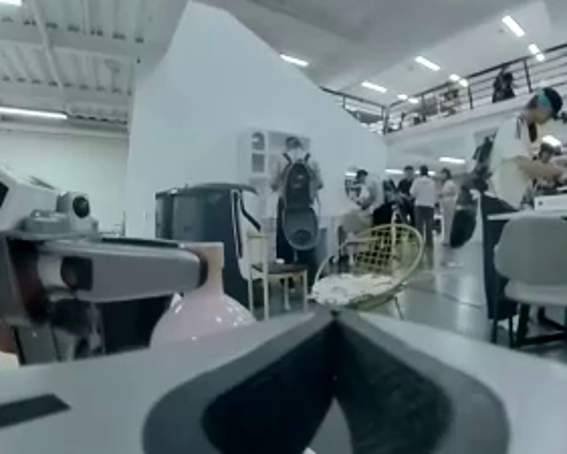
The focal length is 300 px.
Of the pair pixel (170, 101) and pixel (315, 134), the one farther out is pixel (315, 134).
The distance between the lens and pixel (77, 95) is 3.94 meters.
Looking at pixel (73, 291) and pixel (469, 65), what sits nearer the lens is pixel (73, 291).
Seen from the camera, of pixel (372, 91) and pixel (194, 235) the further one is pixel (372, 91).
